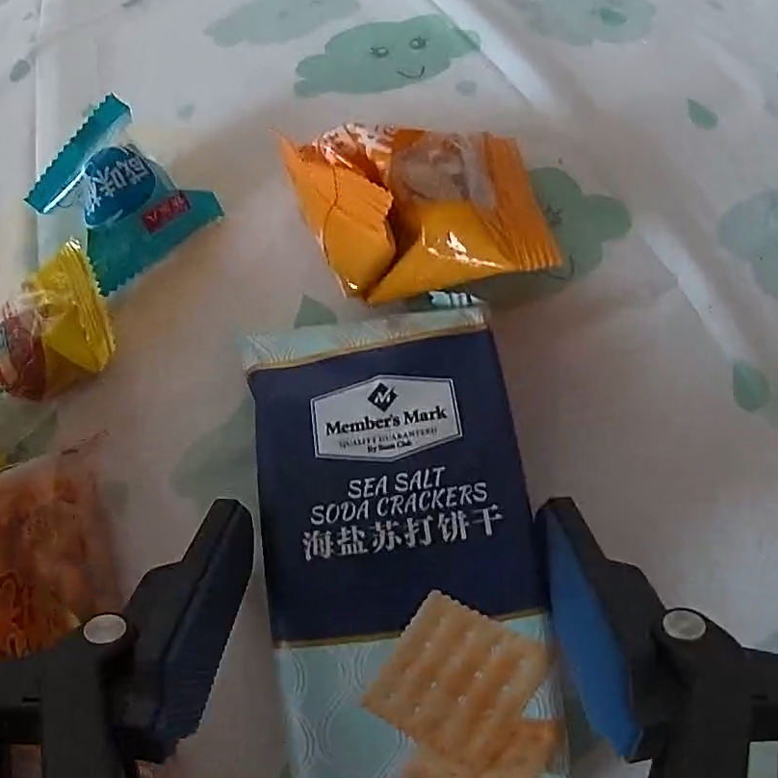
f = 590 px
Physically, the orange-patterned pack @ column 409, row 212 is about 2.2 inches in length.
